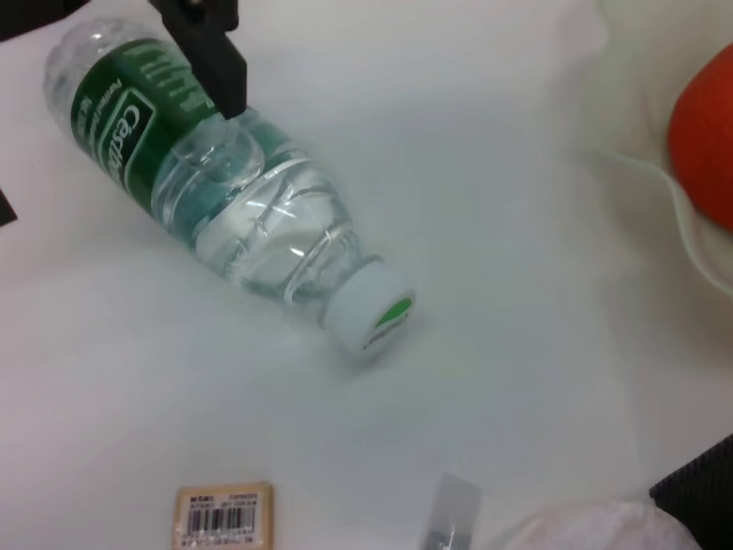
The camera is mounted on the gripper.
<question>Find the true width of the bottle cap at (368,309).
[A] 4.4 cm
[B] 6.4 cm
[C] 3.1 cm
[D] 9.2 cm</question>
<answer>C</answer>
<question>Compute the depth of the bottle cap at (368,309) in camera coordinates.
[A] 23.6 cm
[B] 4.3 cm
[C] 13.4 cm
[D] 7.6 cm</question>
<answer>A</answer>
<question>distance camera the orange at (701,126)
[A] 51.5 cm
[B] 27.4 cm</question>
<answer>B</answer>
